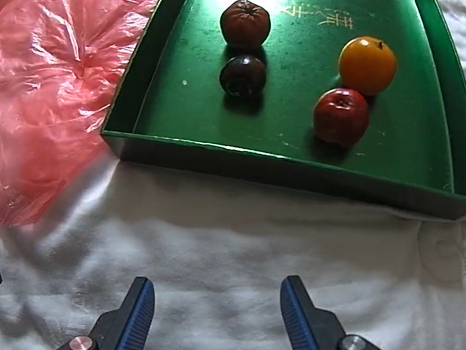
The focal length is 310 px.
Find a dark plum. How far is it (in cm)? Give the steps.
Location: (242, 75)
Edges: (219, 77), (265, 77)
Apparent size = 265 - 219 = 46 px
Real size ≈ 2.7 cm
Depth = focal length * real size / apparent size = 310 * 2.7 / 46 = 18.2 cm
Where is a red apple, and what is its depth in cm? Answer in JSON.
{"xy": [341, 115], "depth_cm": 15.1}
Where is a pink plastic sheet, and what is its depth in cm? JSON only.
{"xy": [22, 54], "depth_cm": 20.4}
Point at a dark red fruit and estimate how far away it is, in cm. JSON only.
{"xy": [245, 23], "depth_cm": 17.2}
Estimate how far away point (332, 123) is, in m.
0.155
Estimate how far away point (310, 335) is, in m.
0.081
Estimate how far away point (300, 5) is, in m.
0.212
